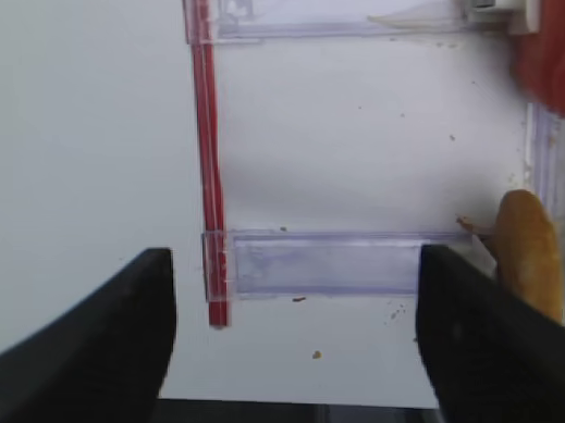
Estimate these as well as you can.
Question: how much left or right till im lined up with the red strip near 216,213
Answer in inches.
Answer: left 1.6in

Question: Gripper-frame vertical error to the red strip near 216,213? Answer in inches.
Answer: down 2.3in

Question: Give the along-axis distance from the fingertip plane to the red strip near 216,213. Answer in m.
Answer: 0.153m

